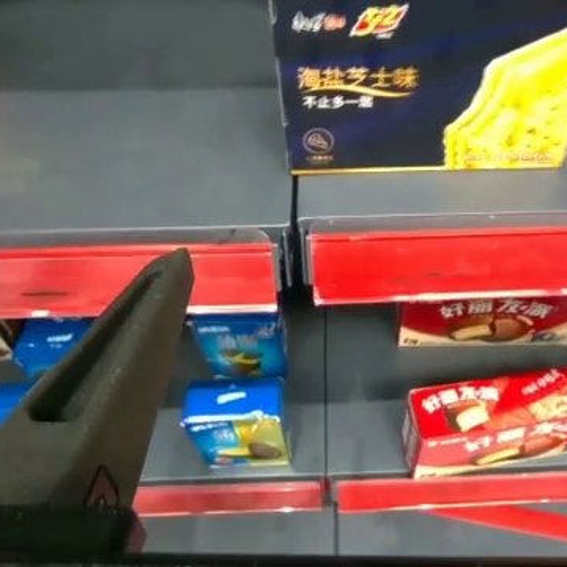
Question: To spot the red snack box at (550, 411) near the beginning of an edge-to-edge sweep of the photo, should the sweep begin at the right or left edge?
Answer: right

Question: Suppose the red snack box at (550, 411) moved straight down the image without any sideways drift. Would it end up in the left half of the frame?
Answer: no

